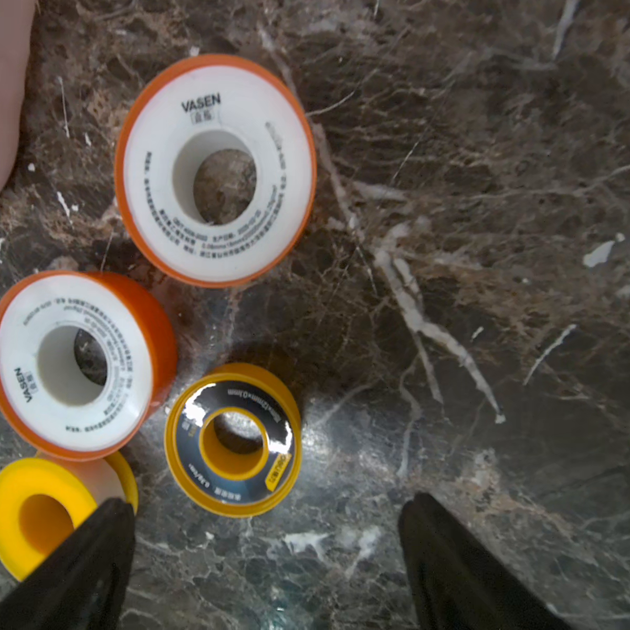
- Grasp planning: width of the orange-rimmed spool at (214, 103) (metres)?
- roughly 0.072 metres
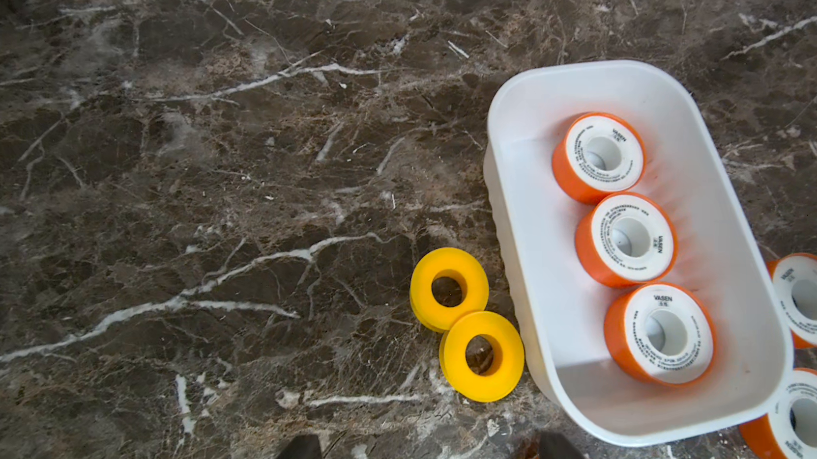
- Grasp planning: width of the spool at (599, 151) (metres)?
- roughly 0.067 metres
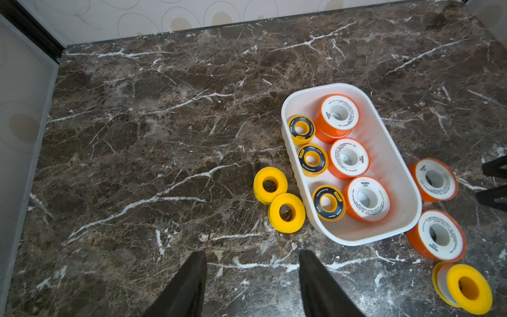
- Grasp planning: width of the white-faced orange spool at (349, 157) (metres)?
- roughly 0.073 metres
